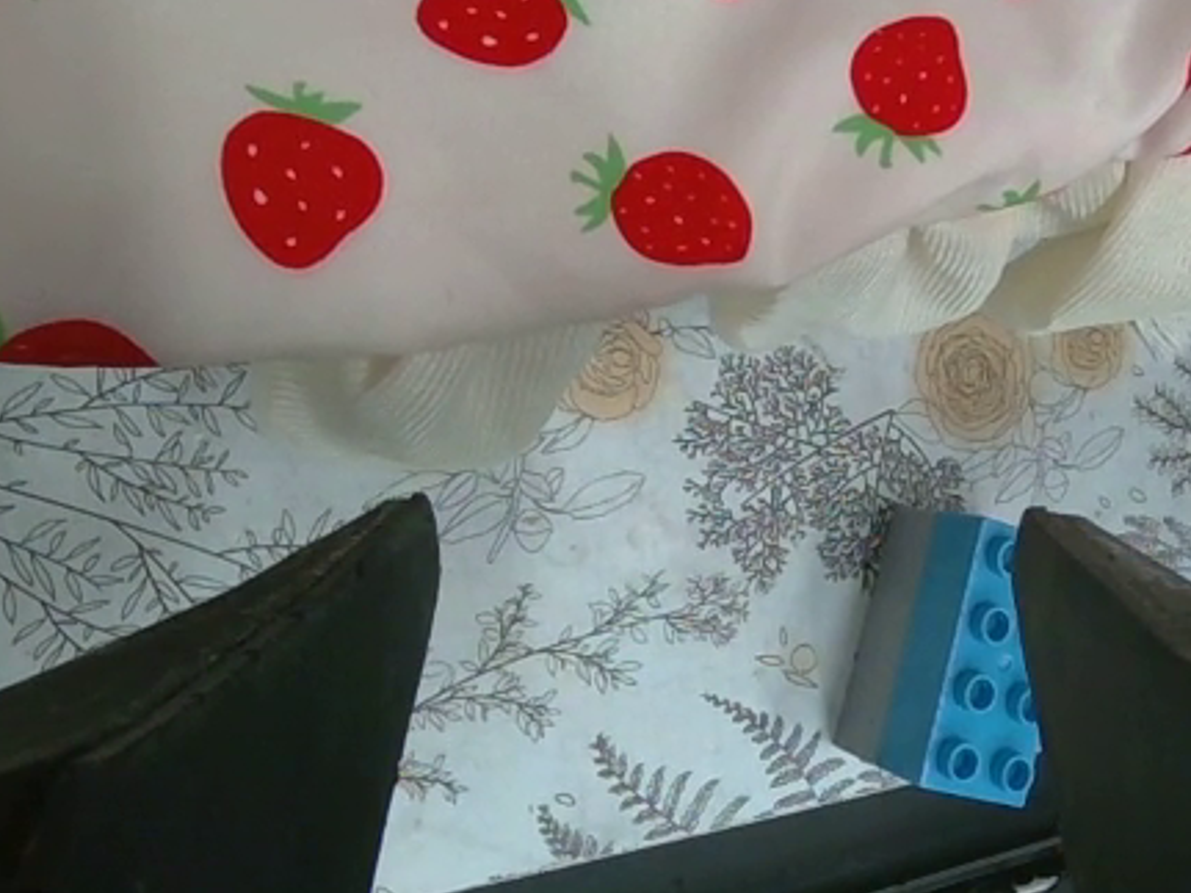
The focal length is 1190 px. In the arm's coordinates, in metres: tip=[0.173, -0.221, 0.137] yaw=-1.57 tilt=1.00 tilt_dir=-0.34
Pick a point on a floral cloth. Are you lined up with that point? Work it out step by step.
Floral cloth: pixel (139, 40)
Spot straight below the gripper: (468, 497)
Offset right in the image ≈ -0.067 m
Offset up in the image ≈ 0.052 m
Image right, in the arm's axes = (cos(yaw), sin(yaw)) = (cos(-1.57), sin(-1.57)) = (0.001, -1.000)
Image up, in the arm's axes = (-sin(yaw), cos(yaw)) = (1.000, 0.001)
Move = offset right × image right + offset up × image up = -0.067 × (0.001, -1.000) + 0.052 × (1.000, 0.001) = (0.052, 0.067) m
New position = tip + move = (0.173, -0.221) + (0.052, 0.067) = (0.225, -0.154) m
Distance to move = √(0.052² + 0.067²) = 0.085 m
Lined up (within 0.02 m)? 0.085 ≥ 0.02, so no
